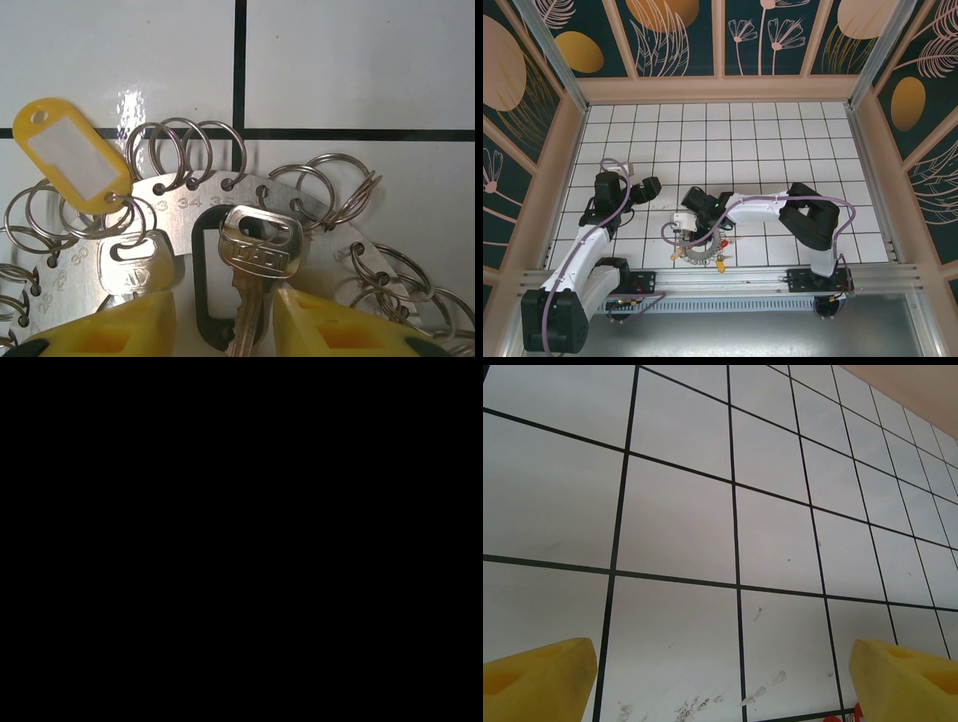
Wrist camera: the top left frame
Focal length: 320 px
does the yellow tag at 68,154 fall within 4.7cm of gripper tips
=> No.
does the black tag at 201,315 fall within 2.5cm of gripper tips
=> Yes.
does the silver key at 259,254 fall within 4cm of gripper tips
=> Yes.
